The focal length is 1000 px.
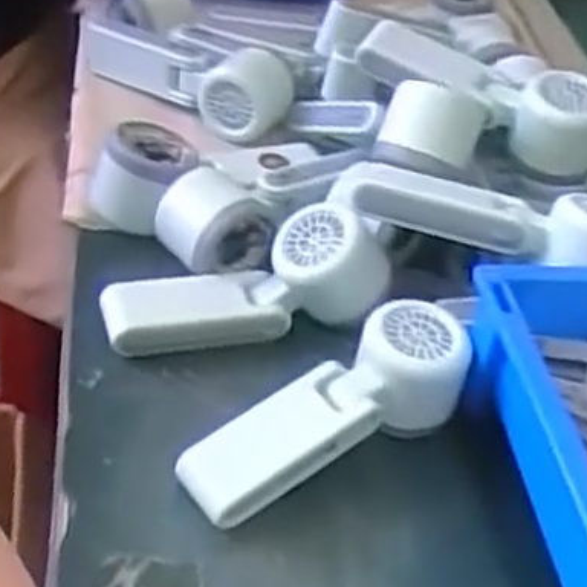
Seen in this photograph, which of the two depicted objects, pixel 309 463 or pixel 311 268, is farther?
pixel 311 268

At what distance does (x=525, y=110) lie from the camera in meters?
0.642

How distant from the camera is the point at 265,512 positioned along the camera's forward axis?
19.23 inches

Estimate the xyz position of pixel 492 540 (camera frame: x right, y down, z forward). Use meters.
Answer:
(0.098, 0.121, 0.498)

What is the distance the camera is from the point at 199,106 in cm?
71.8

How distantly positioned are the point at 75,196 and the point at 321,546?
29.8 cm

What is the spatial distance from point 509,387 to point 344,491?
96 mm

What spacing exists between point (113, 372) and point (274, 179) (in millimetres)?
161

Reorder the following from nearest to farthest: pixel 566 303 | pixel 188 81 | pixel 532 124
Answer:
pixel 566 303 < pixel 532 124 < pixel 188 81

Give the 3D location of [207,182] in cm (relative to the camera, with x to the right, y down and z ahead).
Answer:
(-5.2, -6.7, 60.4)

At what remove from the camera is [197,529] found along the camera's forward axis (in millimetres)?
481

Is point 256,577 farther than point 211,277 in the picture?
No

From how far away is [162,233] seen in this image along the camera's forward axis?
2.015 feet

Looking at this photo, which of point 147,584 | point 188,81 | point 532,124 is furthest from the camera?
point 188,81

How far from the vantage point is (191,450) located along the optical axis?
1.631 feet

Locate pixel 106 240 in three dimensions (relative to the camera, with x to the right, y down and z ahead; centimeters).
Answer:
(-11.8, -3.3, 62.6)

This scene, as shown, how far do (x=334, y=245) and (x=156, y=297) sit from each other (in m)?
0.105

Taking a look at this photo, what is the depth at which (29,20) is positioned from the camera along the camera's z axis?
0.903m

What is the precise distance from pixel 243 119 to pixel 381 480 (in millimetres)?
304

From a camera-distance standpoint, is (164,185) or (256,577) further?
(164,185)

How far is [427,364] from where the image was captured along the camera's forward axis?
51.7 cm

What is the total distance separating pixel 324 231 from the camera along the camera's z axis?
0.569m

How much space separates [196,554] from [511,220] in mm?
248
